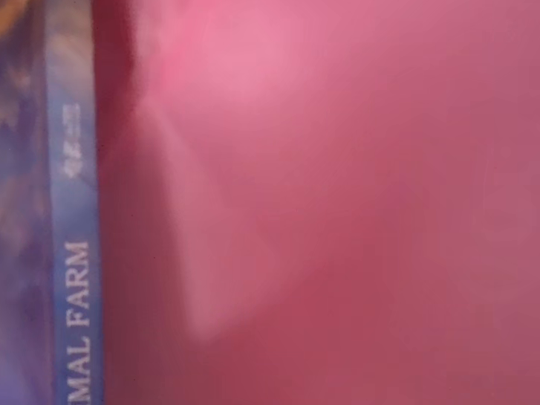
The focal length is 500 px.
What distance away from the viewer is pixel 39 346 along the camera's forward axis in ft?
0.29

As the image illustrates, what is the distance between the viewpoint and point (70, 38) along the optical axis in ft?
0.28

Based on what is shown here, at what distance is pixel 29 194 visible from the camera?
0.09m

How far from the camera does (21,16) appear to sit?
89 mm
